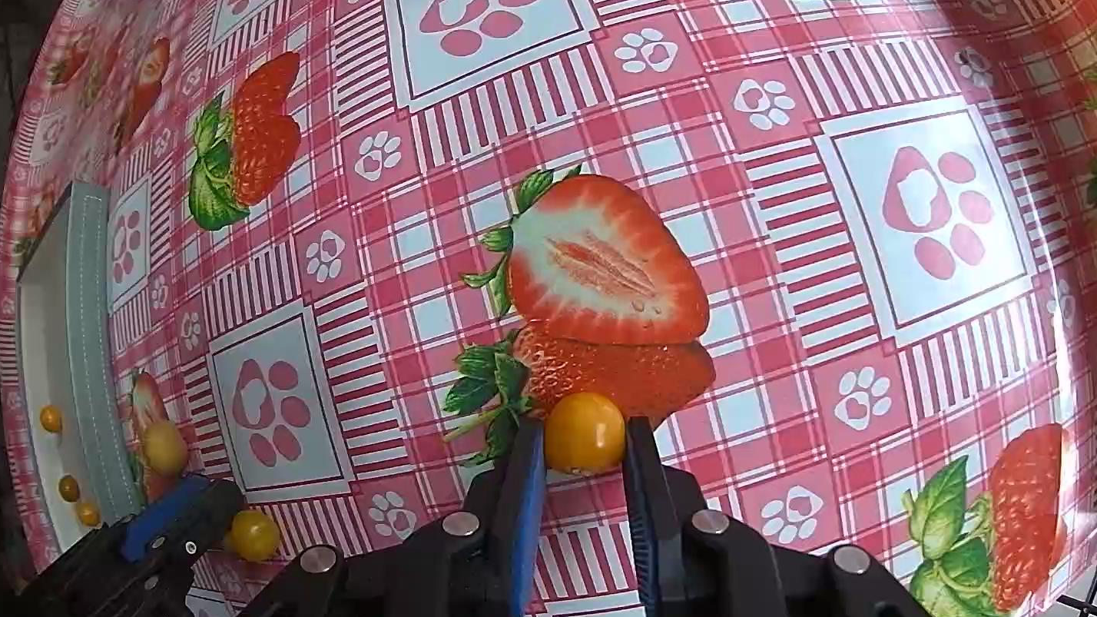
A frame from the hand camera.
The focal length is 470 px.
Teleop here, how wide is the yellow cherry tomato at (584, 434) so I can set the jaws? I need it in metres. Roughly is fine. 0.02 m
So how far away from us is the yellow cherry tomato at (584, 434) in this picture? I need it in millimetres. 108 mm
